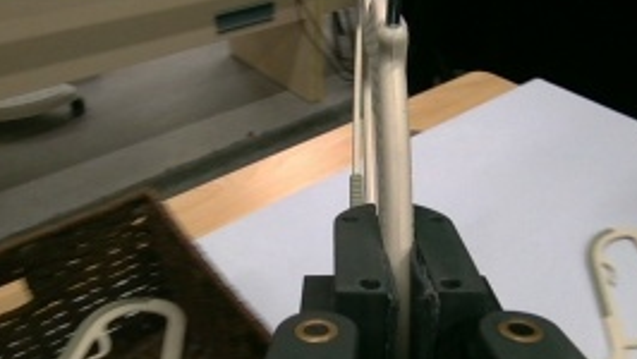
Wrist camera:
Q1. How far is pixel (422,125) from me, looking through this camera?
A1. about 69.3 centimetres

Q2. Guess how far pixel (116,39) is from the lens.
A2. about 141.9 centimetres

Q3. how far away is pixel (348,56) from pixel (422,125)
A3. about 146.5 centimetres

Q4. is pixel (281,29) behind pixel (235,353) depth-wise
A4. yep

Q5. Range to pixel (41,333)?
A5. about 35.1 centimetres

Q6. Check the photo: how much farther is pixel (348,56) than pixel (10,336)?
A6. about 176.0 centimetres

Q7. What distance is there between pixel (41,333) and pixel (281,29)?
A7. about 170.1 centimetres

